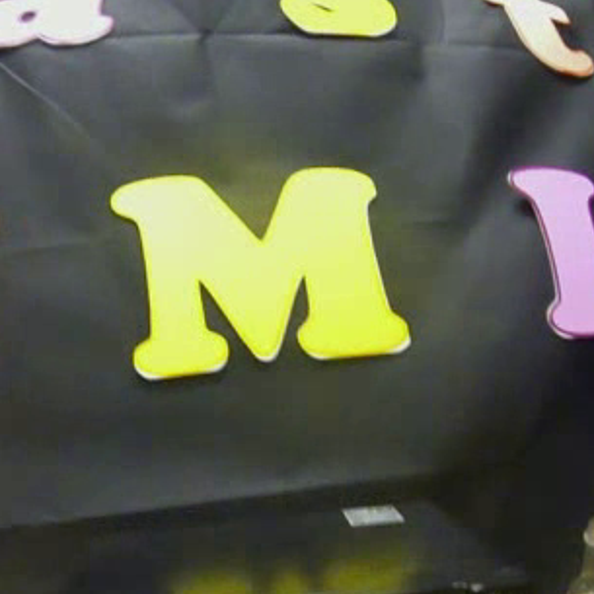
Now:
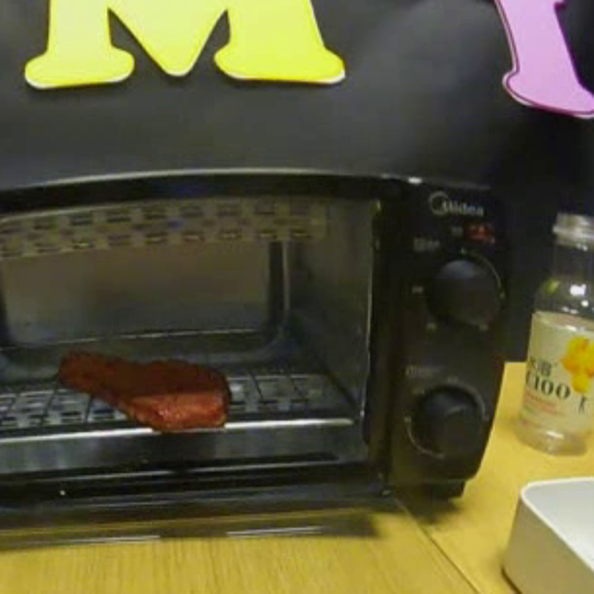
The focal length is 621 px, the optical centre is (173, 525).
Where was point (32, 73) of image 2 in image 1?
[140, 361]
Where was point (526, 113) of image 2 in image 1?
[568, 346]
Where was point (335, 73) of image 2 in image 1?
[402, 339]
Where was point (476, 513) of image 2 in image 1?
out of view
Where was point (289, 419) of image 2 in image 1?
out of view
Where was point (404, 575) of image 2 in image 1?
out of view
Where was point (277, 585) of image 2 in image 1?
out of view
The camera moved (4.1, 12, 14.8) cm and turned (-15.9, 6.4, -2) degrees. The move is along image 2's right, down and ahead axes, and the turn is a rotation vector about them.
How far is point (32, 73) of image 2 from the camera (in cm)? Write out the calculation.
In image 1: (140, 361)
Lens distortion: too large to triangulate
Estimated depth ≈ 45.3 cm
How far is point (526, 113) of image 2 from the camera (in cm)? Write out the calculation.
In image 1: (568, 346)
Lens distortion: too large to triangulate
Estimated depth ≈ 48.9 cm
